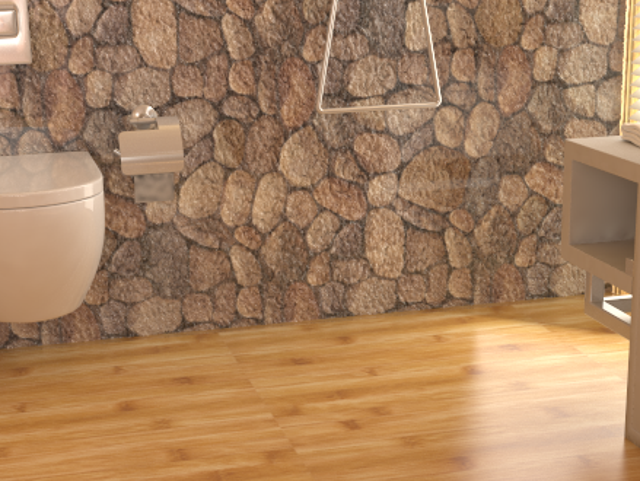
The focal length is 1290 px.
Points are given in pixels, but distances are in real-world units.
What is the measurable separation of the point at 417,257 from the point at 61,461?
1.29 metres

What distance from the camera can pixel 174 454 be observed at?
2.63 m

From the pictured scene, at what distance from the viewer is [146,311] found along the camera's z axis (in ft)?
11.1

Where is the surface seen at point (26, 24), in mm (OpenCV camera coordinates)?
(-709, -523, 3120)

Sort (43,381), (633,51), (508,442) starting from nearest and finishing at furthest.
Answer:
(508,442) < (43,381) < (633,51)

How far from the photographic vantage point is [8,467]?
2572 millimetres

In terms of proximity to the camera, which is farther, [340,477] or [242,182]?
[242,182]

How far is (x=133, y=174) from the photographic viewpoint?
3.13 meters

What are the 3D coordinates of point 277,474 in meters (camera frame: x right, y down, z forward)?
(-0.08, 0.46, 2.52)

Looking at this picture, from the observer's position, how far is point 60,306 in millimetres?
2950

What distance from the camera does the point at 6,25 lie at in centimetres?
311

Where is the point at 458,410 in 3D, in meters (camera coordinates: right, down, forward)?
(0.30, 0.37, 2.86)

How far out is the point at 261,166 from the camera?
3.37m

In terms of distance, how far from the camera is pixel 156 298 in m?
3.37

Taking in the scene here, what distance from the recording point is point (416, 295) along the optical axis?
356cm

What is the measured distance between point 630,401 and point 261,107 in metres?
1.23

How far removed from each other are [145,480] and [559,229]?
5.22 ft

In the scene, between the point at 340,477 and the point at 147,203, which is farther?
the point at 147,203

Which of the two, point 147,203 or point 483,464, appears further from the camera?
point 147,203

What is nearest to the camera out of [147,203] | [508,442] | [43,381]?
[508,442]

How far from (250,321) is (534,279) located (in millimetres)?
814

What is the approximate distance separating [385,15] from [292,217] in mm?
573

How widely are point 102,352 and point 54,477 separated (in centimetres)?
79
